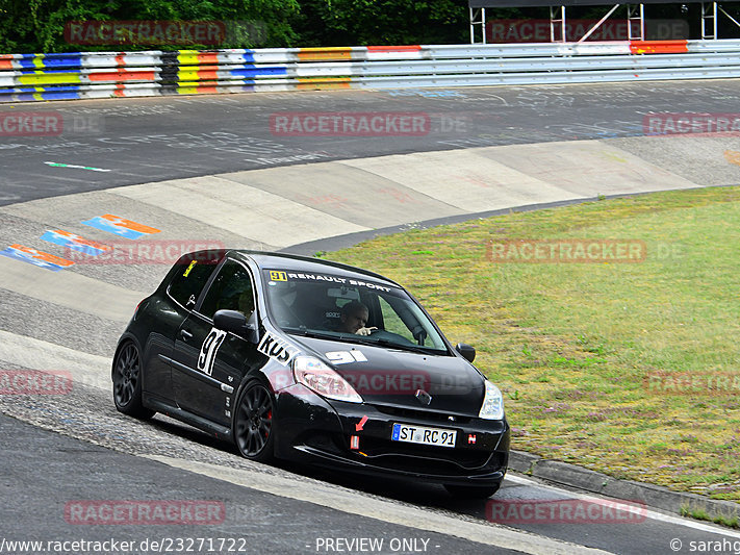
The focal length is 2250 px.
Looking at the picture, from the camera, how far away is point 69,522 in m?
11.3

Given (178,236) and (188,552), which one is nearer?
(188,552)

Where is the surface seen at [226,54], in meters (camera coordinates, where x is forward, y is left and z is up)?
(61.44, 3.93, 6.09)

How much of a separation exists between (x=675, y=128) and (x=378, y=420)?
43.9 m

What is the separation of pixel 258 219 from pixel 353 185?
19.2 feet

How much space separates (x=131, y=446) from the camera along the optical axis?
49.1 feet

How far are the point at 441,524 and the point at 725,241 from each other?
23259 millimetres

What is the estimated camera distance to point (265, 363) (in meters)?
15.7

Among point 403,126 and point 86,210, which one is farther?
point 403,126

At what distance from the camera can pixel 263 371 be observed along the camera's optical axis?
51.3ft

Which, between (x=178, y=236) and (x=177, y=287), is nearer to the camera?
(x=177, y=287)

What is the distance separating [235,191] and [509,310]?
47.3 ft

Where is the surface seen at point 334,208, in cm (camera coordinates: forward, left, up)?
(4163, 66, 127)

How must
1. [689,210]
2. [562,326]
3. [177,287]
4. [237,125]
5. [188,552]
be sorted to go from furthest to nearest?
[237,125]
[689,210]
[562,326]
[177,287]
[188,552]

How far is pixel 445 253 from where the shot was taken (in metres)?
35.5

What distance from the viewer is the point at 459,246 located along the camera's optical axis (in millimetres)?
36655

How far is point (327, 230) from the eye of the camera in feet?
127

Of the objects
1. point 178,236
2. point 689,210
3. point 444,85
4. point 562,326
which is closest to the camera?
point 562,326

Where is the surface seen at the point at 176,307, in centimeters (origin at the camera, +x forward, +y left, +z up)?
(1860, 160, -25)

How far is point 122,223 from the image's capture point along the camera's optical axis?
3616 cm

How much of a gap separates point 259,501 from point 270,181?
101ft

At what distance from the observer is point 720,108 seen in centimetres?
6293

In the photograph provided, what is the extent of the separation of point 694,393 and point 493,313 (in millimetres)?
7147
